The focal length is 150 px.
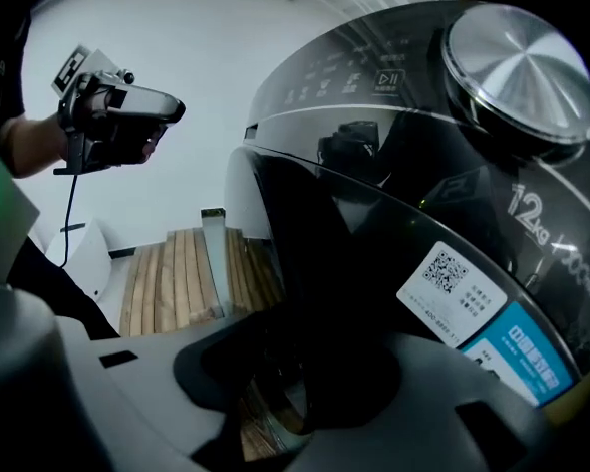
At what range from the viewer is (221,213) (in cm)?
139.0

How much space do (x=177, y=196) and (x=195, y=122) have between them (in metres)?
0.636

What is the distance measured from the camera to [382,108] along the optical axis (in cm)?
5.7

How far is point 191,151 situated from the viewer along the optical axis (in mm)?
979

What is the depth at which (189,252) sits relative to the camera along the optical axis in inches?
40.00

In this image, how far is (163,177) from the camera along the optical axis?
94.3 centimetres

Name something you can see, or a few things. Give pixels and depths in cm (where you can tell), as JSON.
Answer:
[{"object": "white sticker", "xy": [453, 286]}, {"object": "control dial", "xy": [523, 71]}, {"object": "wooden slats", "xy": [182, 272], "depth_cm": 85.5}]

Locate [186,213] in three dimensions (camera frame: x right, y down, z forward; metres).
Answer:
(-1.001, -0.212, 1.199)

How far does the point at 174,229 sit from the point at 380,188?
5.359 feet

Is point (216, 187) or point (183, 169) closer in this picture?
point (183, 169)

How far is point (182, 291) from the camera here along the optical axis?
2.451 feet

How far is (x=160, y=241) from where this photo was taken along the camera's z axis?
115.5cm

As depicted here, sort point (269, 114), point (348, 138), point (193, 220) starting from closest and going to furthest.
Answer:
point (348, 138) < point (269, 114) < point (193, 220)

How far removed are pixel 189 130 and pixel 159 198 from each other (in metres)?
0.618

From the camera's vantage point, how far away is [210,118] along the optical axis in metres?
0.924

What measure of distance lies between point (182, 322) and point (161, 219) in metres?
0.994

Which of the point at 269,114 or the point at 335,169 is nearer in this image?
the point at 335,169

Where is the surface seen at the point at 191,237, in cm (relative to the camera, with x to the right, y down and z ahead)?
(-90.4, 1.1, 115.6)
